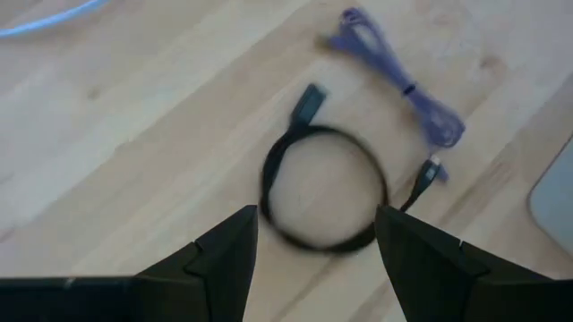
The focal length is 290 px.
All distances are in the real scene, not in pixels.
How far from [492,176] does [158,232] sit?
12.11 inches

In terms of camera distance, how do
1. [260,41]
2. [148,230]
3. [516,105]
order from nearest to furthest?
[148,230], [260,41], [516,105]

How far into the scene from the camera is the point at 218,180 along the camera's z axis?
0.242 meters

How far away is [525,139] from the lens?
0.286 metres

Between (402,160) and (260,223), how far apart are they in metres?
0.141

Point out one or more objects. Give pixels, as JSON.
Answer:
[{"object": "black USB cable", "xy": [323, 193]}]

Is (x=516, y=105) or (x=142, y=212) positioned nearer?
(x=142, y=212)

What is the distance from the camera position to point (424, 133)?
10.66 inches

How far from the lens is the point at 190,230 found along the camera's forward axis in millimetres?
235

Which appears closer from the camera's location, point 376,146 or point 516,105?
point 376,146

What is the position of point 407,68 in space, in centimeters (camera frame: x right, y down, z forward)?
(11.5, -9.2, 27.8)

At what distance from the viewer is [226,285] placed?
0.071 metres

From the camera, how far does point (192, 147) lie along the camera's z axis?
0.795 feet

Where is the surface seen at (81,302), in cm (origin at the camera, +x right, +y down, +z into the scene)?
(-2.6, 1.8, 3.6)

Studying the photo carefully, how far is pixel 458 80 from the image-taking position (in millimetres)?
284

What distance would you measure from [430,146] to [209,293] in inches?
10.31

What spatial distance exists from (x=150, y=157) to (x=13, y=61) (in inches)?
5.25

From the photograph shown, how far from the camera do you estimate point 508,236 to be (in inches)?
10.68
